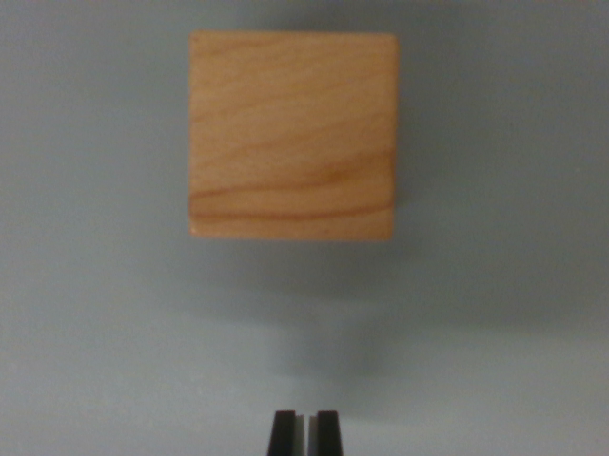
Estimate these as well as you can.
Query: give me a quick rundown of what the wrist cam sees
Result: A square, light wooden block with visible grain sits on a plain grey surface, near the top of the view. Two dark gripper fingertips show at the bottom edge. The rest of the surface is clear apart from soft shadows and reflections.
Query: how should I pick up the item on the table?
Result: Grip it by two opposite sides.
Query: Between the surface at [548, 336] and the surface at [172, 392], how far is it, in m?
Result: 0.111
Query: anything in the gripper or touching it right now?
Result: No, the gripper isn't holding or touching anything.
Query: How distant is the light wooden cube at [292, 135] from the pale grey tabletop at [95, 332], in m?
Result: 0.090
